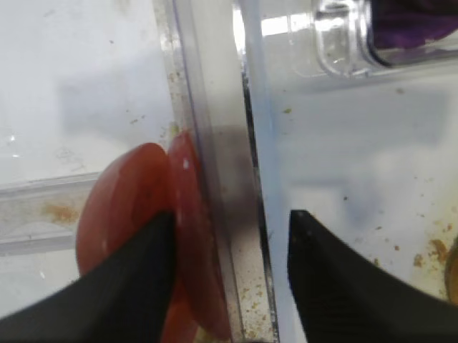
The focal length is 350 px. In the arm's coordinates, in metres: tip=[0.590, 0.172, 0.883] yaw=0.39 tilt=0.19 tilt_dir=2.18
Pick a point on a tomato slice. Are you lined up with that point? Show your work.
Tomato slice: pixel (196, 246)
Where the gripper would land: (235, 192)
Offset right in the picture: about -0.012 m
Offset up in the picture: about 0.000 m
Picture right, in the arm's axes = (cos(yaw), sin(yaw)) = (cos(0.39), sin(0.39)) = (0.925, 0.380)
Picture up, in the arm's axes = (-sin(yaw), cos(yaw)) = (-0.380, 0.925)
Move = offset right * picture right + offset up * picture up = -0.012 * (0.925, 0.380) + 0.000 * (-0.380, 0.925) = (-0.011, -0.005) m
New position = tip + move = (0.590, 0.172) + (-0.011, -0.005) = (0.579, 0.167) m
Distance to move = sqrt((-0.011)^2 + (-0.005)^2) = 0.012 m
Lined up (within 0.02 m)? 0.012 < 0.02, so yes
